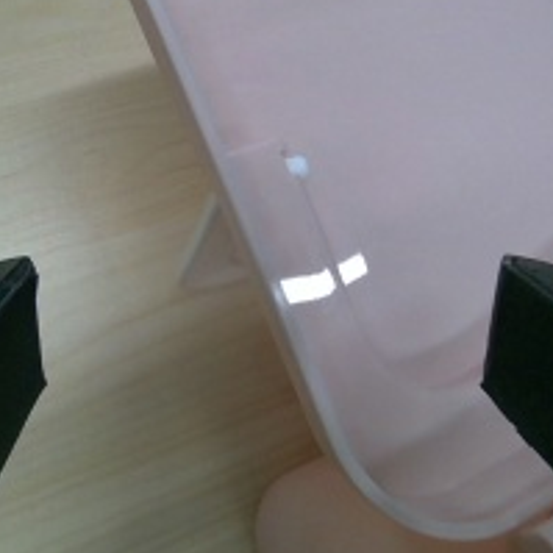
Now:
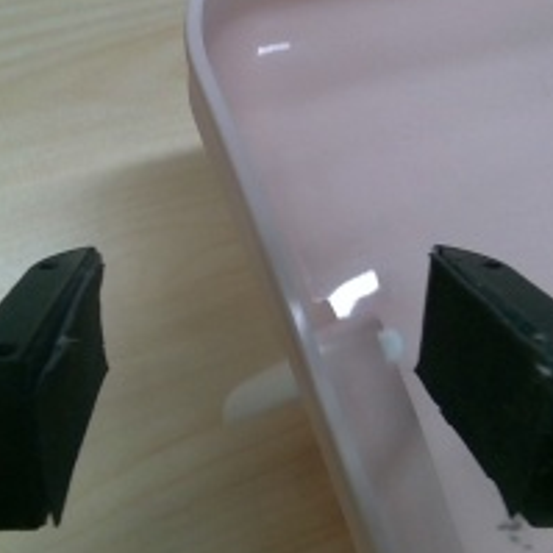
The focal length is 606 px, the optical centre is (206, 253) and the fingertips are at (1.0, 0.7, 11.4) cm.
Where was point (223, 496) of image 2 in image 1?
[184, 365]
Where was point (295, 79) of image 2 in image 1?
out of view
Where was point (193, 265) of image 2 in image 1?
[149, 161]
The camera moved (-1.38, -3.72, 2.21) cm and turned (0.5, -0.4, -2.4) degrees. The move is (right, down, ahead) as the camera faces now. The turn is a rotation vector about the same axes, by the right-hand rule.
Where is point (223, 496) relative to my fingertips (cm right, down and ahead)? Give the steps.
Match in image 1: (184, 365)
Lens distortion: small
Without the rotation = (184, 365) rotated by (-0.5, 0.4, 2.4) degrees = (183, 370)
Disparity in y = 370 - 496 = -126 px
Pixels from centre = 370 - 253 = 117 px
Depth = (focal length * move down - pixels from centre * move ahead) / disparity = (606 * (-3.72) - 117 * 2.21) / (-126) = (-2254.32 - 258.57) / (-126) = -2512.89 / (-126) = 19.9 cm
Right of the camera = (x - centre x) * depth / focal length = (223 - 206) * 19.9 / 606 = 0.6 cm
Down from the camera = (y - centre y) * depth / focal length = (496 - 253) * 19.9 / 606 = 8.0 cm
From the fingertips = (right, down, depth) - fingertips = (0.6, 8.0, 19.9) - (1.0, 0.7, 11.4) = (-0.4, 7.3, 8.5) cm
Would closing now pinch that exact spot? no
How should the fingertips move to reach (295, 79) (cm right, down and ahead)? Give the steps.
Match in image 1: out of view, so can't triangulate
Estimated depth: about 17.2 cm
Right of the camera = (x - centre x) * depth / focal length = (295 - 206) * 17.2 / 606 = 2.5 cm
Down from the camera = (y - centre y) * depth / focal length = (79 - 253) * 17.2 / 606 = -4.9 cm
From the fingertips = (right, down, depth) - fingertips = (2.5, -4.9, 17.2) - (1.0, 0.7, 11.4) = (1.5, -5.6, 5.8) cm
Would closing now pinch that exact spot? no
